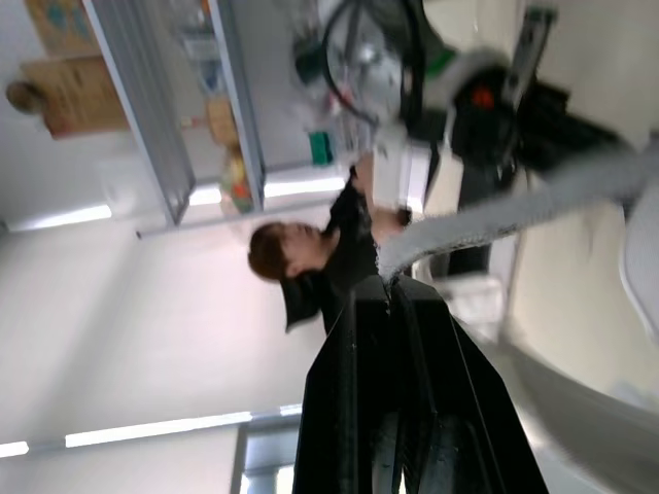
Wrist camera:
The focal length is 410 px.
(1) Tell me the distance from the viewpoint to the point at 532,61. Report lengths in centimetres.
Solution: 21.0 centimetres.
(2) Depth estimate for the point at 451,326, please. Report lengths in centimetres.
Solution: 7.2 centimetres or so.
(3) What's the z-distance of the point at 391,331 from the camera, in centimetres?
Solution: Roughly 7.2 centimetres.
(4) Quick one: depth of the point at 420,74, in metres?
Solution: Approximately 0.235 metres.
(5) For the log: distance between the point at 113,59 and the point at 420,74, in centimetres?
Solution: Approximately 106.6 centimetres.
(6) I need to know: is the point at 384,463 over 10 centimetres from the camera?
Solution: nope
